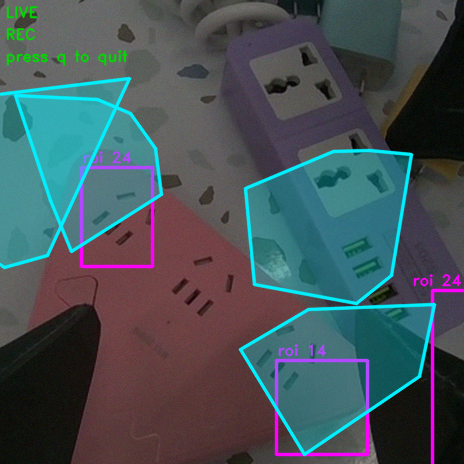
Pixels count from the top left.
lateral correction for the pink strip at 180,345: left
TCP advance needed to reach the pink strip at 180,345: 1.2 cm
